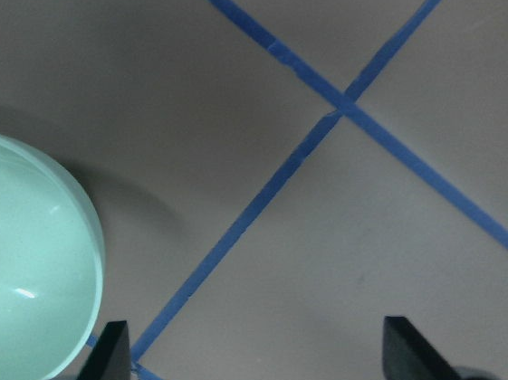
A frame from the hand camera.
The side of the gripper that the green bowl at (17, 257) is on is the left.
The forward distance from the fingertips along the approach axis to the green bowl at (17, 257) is 10.2cm.
